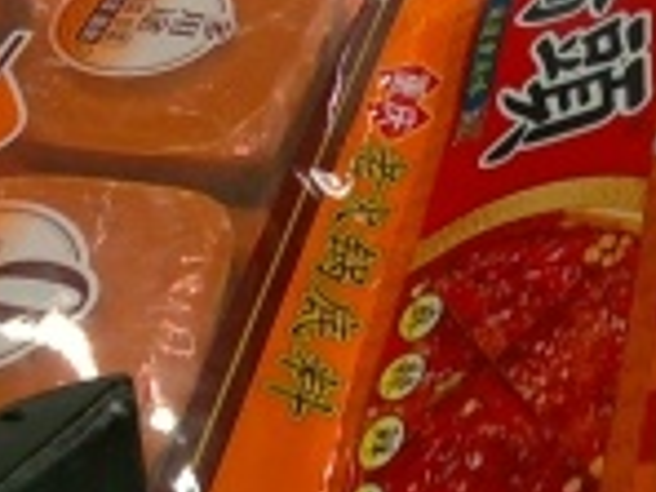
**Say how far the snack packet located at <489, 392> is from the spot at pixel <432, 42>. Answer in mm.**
100 millimeters.

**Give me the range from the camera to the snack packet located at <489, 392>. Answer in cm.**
13.0 centimeters.

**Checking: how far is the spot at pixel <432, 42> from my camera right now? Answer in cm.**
20.8 centimeters.

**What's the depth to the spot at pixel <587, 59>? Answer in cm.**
15.8 centimeters.

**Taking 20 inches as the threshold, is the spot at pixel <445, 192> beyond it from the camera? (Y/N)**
N.

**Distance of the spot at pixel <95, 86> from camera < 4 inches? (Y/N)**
N.

